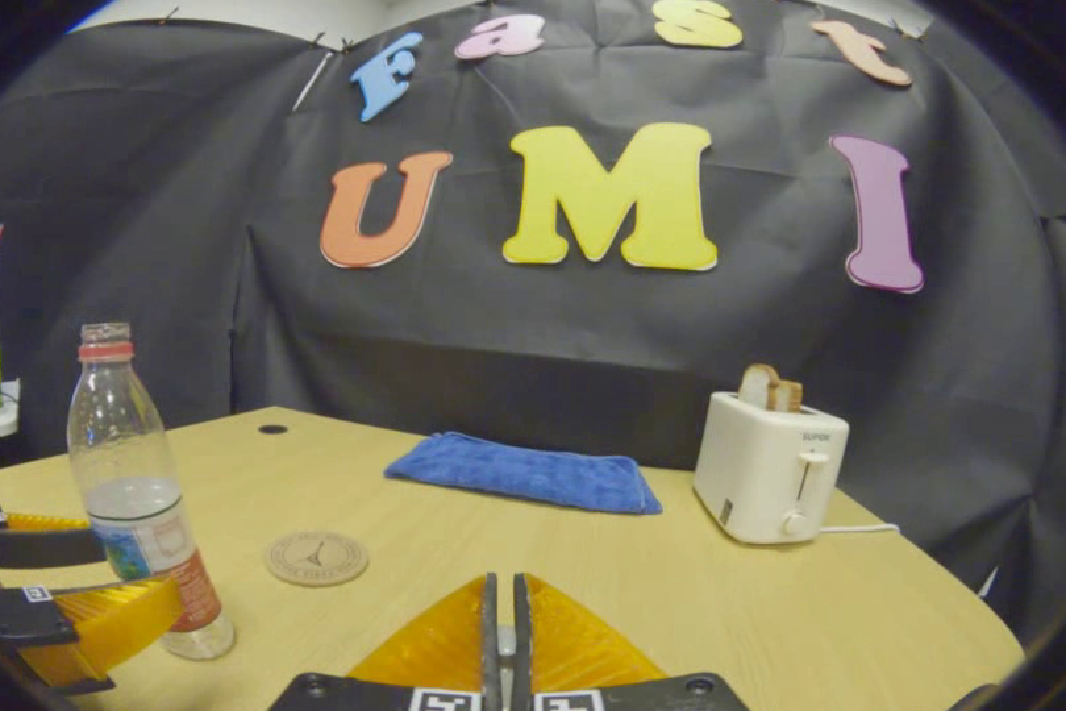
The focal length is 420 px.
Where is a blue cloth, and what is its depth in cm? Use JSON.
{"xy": [567, 478], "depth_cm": 54.7}
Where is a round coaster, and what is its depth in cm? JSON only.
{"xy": [316, 557], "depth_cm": 31.1}
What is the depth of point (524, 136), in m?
0.661
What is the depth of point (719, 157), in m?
0.518
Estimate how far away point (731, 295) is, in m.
0.547
